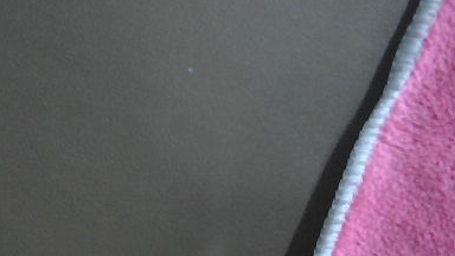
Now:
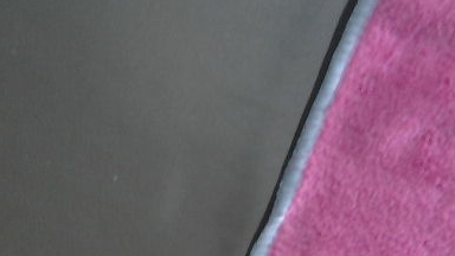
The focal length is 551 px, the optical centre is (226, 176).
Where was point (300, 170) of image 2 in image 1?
[422, 37]
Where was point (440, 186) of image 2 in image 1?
out of view
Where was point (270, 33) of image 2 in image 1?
out of view
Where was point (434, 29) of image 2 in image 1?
out of view
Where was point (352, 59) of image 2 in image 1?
out of view
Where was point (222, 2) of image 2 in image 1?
out of view
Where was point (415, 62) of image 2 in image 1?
out of view
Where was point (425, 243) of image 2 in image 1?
out of view
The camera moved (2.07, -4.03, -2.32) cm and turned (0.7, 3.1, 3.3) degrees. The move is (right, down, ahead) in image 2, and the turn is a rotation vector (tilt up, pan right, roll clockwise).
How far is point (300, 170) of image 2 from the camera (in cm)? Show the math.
Same point in image 1: (422, 37)
Lens distortion: small
Without the rotation = (422, 37) rotated by (-0.7, -3.1, -3.3) degrees = (381, 36)
Disparity in y = 36 - 170 = -134 px
Pixels from centre = 36 - 176 = -140 px
Depth = (focal length * move down - pixels from centre * move ahead) / disparity = (551 * (-4.03) - (-140) * (-2.32)) / (-134) = (-2220.53 - 324.8) / (-134) = -2545.33 / (-134) = 19.0 cm
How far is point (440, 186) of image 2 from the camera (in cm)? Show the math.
Same point in image 1: out of view, so can't triangulate
Depth by eye: about 20.2 cm
